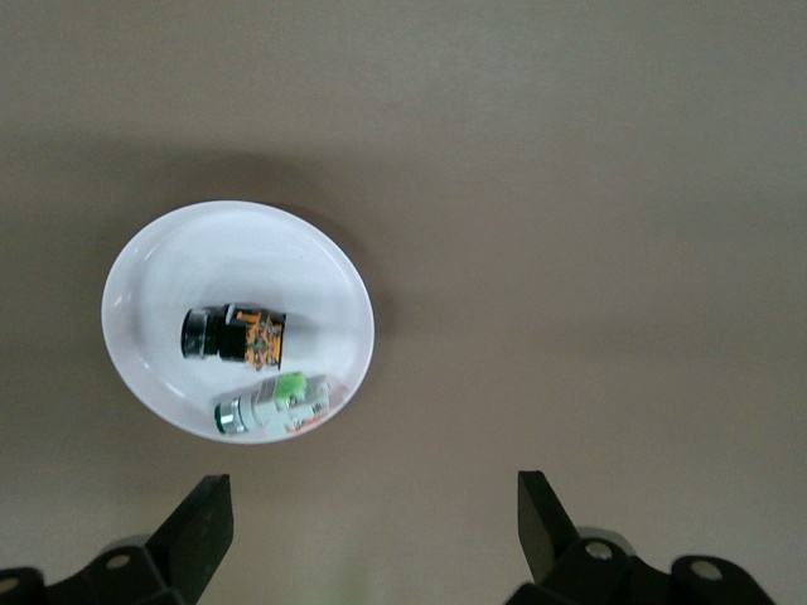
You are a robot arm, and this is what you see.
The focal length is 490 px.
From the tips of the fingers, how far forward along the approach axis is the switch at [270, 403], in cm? 17.3 cm in the pointing direction.
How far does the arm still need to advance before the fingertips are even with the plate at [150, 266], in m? 0.176 m from the fingertips.
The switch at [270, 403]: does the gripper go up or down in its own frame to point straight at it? The gripper should go down.
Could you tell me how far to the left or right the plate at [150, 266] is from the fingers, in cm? Something like 16.1 cm left.
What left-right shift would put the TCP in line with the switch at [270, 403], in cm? About 8.2 cm left, I think.
